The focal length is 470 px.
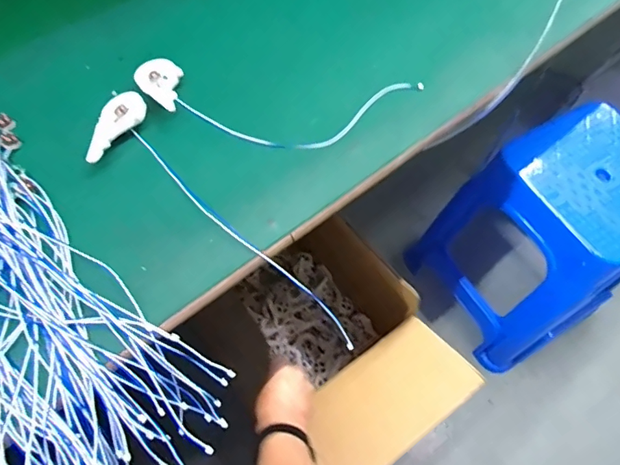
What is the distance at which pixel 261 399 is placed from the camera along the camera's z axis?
2.026 feet

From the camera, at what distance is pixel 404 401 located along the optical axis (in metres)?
0.776

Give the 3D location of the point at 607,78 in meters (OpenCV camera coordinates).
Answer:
(0.906, -0.468, 1.474)

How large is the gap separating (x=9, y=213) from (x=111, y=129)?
0.403ft

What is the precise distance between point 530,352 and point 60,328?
0.988 meters

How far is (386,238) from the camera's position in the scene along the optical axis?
130.8 cm

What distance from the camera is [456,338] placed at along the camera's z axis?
1.181 m

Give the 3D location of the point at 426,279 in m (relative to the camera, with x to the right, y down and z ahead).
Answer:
(0.293, 0.119, 1.207)

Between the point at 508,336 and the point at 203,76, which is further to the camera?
the point at 508,336

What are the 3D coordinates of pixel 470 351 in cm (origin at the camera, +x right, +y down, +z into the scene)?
(38.7, 28.7, 115.9)

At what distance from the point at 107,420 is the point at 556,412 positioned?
3.476 feet

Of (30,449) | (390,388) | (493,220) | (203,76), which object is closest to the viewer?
(30,449)

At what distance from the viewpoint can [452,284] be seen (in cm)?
119.1

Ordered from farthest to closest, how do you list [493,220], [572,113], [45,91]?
[493,220] → [572,113] → [45,91]

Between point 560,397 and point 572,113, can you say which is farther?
point 560,397

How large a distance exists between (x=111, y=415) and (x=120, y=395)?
17mm

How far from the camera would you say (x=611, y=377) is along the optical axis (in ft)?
3.553

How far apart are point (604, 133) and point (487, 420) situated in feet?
2.237

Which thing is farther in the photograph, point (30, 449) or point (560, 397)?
point (560, 397)

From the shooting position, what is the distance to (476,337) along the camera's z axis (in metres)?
1.156

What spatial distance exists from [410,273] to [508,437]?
433 millimetres

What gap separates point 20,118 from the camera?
58.4cm

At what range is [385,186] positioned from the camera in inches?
51.27
